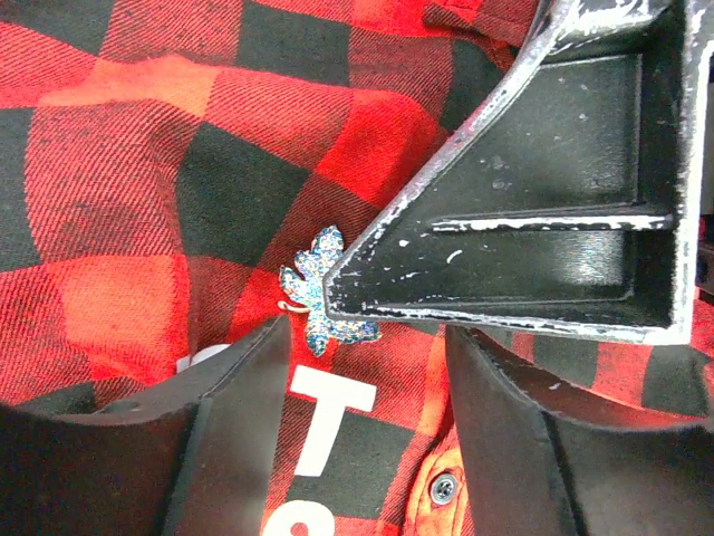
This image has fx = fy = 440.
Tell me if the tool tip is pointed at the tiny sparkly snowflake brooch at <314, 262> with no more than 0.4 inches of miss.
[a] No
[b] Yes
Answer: a
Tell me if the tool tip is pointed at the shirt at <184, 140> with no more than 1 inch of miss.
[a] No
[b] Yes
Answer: a
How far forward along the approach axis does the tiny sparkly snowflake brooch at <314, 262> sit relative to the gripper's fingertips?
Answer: 16 millimeters
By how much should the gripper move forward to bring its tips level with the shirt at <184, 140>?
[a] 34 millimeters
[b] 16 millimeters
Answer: b
